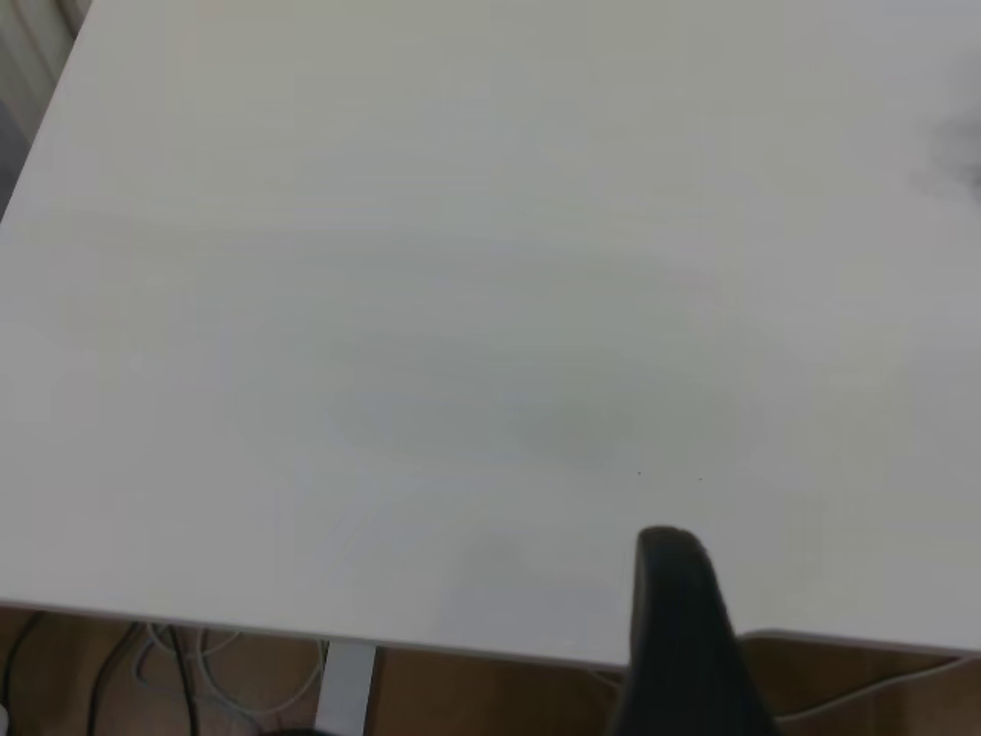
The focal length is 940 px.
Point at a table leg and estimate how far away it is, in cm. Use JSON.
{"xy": [345, 692], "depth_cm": 141.2}
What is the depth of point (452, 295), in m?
0.549
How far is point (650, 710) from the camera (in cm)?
8.5
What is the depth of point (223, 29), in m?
0.640
